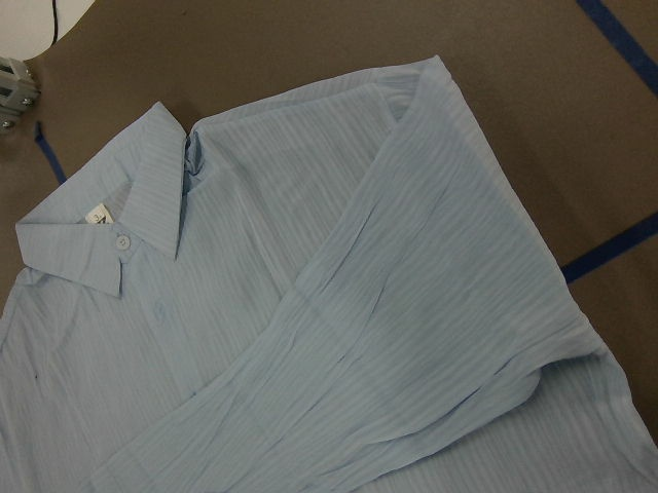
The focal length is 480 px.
Query: Let me know the depth of the spot at (114, 327). Report lengths in cm.
Result: around 40.9 cm
Query: which is nearer, the spot at (351, 410) or the spot at (200, 165)
Result: the spot at (351, 410)
Query: distance camera the spot at (337, 387)
Report lengths in cm.
Result: around 32.7 cm
Query: Checking: how far is the spot at (305, 469) from my camera right now? Report lengths in cm.
Result: around 33.5 cm
Query: More than 20 cm between the camera and the spot at (539, 109)? Write 1 for yes and 0 for no.
Result: 1
Query: Work out how far the spot at (268, 145) is from the camera's viewpoint. Report lengths in cm.
Result: around 35.1 cm
Query: Using depth, how far is the spot at (200, 165) from the spot at (351, 410)? Report lengths in cm.
Result: around 21.6 cm
